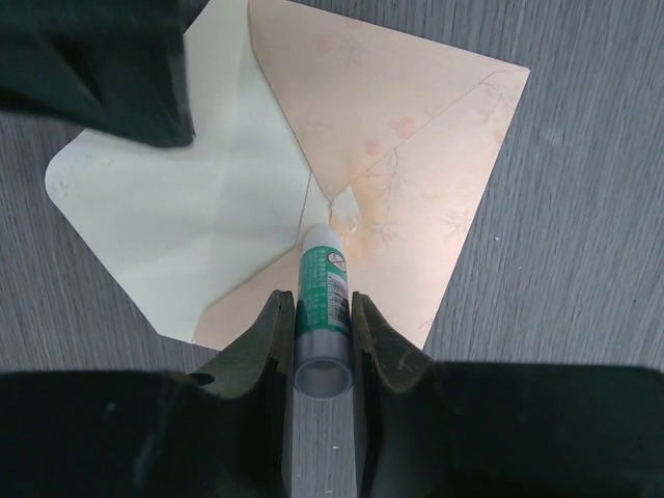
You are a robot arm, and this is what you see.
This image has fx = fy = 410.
distance camera to pixel (239, 88) - 7 inches
pixel (525, 79) z-depth - 6 inches
depth reading for pixel (163, 333) - 8 inches
which farther pixel (349, 471) or pixel (53, 257) - pixel (349, 471)
pixel (463, 353) depth from viewpoint - 8 inches
